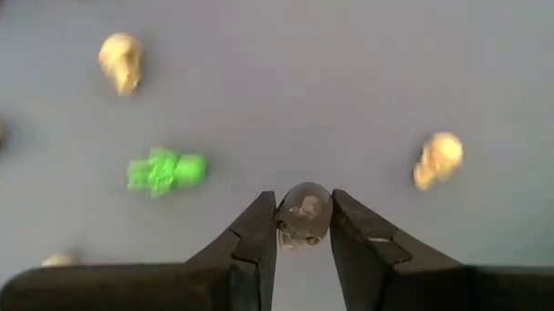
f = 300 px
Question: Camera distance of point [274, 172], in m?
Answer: 0.147 metres

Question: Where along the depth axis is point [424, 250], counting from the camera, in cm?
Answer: 6.5 centimetres

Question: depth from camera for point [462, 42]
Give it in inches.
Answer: 5.5 inches

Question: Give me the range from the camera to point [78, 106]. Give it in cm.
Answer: 15.0 centimetres

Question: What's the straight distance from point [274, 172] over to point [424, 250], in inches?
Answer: 3.5 inches

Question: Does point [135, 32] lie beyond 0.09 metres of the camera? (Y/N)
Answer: Y

